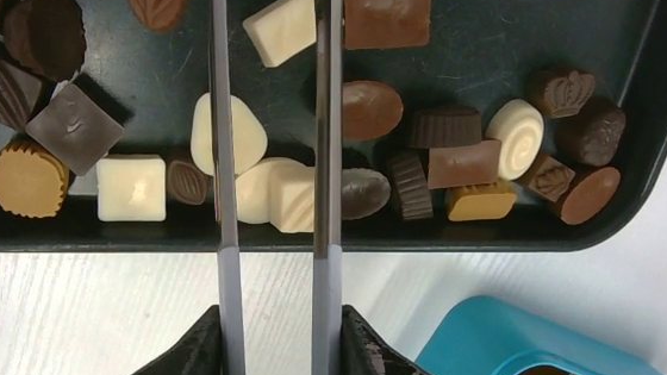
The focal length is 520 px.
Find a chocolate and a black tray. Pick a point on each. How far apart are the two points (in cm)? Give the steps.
Chocolate: pixel (374, 105), depth ≈ 21.6 cm
Black tray: pixel (521, 16), depth ≈ 23.0 cm
Offset in the image plane ≈ 8.2 cm
Depth offset = 23.0 − 21.6 = 1.4 cm
Total distance = √(offset in the image plane² + depth offset²) = √(8.2² + 1.4²) = 8.3 cm
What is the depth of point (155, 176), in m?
0.212
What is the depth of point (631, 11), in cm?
23.9
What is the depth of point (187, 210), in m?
0.228
